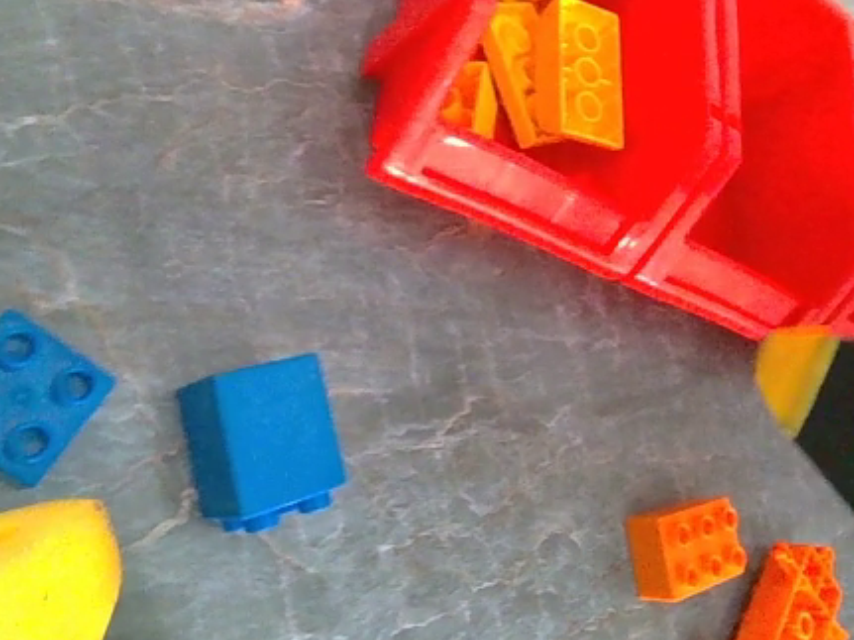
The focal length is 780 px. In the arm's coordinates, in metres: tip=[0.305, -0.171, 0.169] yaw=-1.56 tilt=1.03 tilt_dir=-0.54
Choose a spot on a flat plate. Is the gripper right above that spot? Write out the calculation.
Flat plate: pixel (12, 395)
Where the gripper would land: (116, 541)
Offset right in the picture ≈ -0.034 m
Offset up in the picture ≈ 0.033 m
Picture right, in the arm's axes = (cos(yaw), sin(yaw)) = (cos(-1.56), sin(-1.56)) = (0.011, -1.000)
Picture up, in the arm's axes = (-sin(yaw), cos(yaw)) = (1.000, 0.011)
Move = offset right × picture right + offset up × picture up = -0.034 × (0.011, -1.000) + 0.033 × (1.000, 0.011) = (0.033, 0.034) m
Target = tip + move = (0.305, -0.171) + (0.033, 0.034) = (0.338, -0.137) m
Distance to move = √(0.033² + 0.034²) = 0.047 m
Lined up (within 0.02 m)? 0.047 ≥ 0.02, so no
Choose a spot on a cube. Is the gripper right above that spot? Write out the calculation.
Cube: pixel (262, 440)
Where the gripper would land: (116, 541)
Offset right in the picture ≈ 0.025 m
Offset up in the picture ≈ 0.026 m
Picture right, in the arm's axes = (cos(yaw), sin(yaw)) = (cos(-1.56), sin(-1.56)) = (0.011, -1.000)
Picture up, in the arm's axes = (-sin(yaw), cos(yaw)) = (1.000, 0.011)
Move = offset right × picture right + offset up × picture up = 0.025 × (0.011, -1.000) + 0.026 × (1.000, 0.011) = (0.026, -0.025) m
Target = tip + move = (0.305, -0.171) + (0.026, -0.025) = (0.331, -0.196) m
Distance to move = √(0.026² + (-0.025)²) = 0.036 m
Lined up (within 0.02 m)? 0.036 ≥ 0.02, so no
